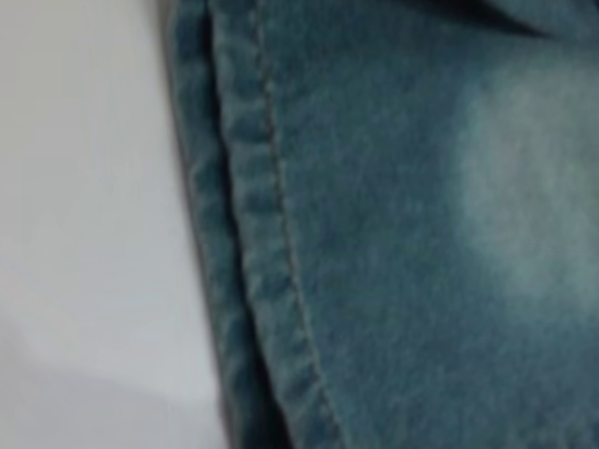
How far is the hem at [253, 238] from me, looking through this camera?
The depth is 0.196 metres.

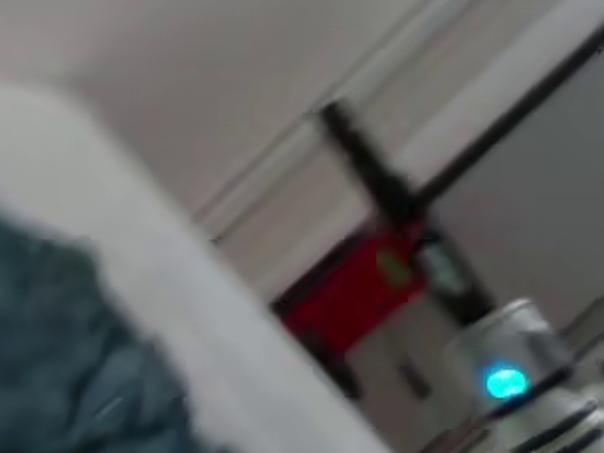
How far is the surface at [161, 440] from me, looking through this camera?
The depth is 0.557 metres.

